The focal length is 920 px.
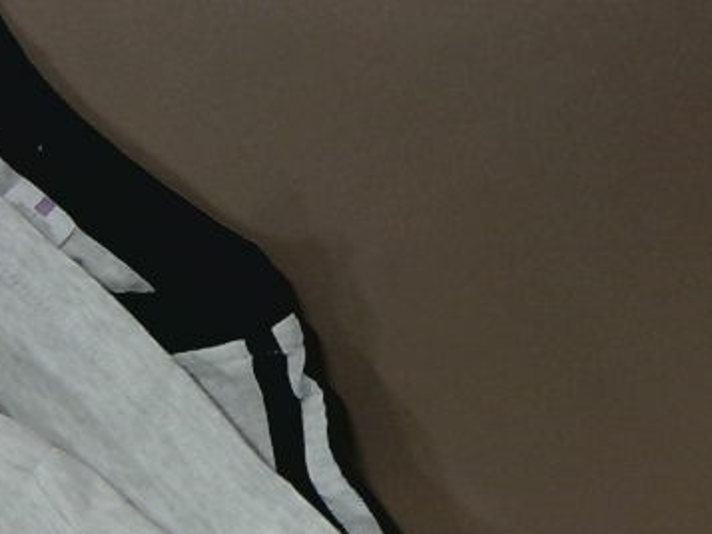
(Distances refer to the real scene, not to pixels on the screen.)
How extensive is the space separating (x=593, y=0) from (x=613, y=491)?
0.458 ft

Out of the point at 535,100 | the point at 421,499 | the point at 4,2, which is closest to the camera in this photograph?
the point at 535,100

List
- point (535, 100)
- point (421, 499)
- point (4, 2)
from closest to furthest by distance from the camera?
point (535, 100) < point (421, 499) < point (4, 2)

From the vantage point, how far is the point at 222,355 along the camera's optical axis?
0.955 ft

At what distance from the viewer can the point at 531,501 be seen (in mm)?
274

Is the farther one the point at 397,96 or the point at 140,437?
the point at 140,437

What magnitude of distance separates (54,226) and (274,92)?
86mm

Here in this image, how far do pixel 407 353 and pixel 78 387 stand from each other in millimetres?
106

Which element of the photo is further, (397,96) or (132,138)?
(132,138)

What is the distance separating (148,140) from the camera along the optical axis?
0.970 ft

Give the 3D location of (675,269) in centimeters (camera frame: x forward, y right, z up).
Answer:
(25.7, 8.9, -0.1)

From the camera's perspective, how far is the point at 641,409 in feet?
0.865

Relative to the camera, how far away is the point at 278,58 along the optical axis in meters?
0.282

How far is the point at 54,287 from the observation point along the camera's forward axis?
0.298 metres

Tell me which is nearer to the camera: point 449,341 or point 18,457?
point 449,341

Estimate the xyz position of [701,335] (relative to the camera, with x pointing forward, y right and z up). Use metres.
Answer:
(0.258, 0.096, -0.019)

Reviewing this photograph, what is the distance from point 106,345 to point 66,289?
2.2cm

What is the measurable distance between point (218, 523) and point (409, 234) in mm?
108

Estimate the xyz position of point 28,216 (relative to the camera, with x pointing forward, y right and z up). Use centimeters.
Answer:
(30.3, -10.8, 1.7)

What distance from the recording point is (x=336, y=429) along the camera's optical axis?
28.7cm

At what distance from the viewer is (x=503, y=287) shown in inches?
10.65

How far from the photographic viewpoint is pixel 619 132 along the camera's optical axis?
0.257 metres

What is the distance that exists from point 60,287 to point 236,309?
2.32 inches
